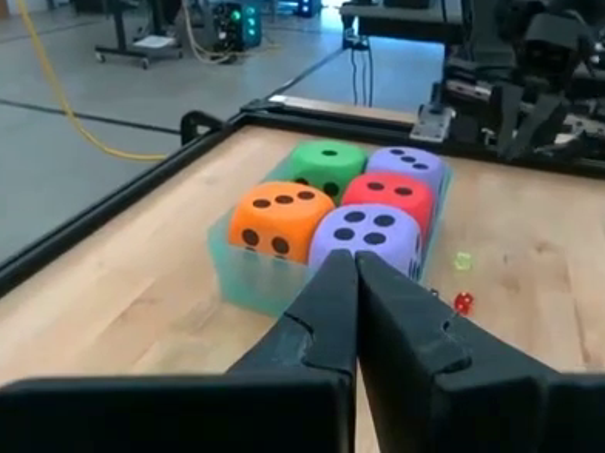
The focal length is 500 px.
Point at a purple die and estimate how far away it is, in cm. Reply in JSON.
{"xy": [375, 228], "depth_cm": 39.9}
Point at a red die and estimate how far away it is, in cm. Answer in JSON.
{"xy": [380, 188], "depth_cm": 48.5}
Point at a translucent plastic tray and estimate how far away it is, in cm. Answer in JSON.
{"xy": [263, 281], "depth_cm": 41.9}
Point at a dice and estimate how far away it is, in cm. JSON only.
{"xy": [283, 207], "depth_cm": 44.1}
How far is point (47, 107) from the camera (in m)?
3.505
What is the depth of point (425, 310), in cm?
7.6
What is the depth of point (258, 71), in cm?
439.2
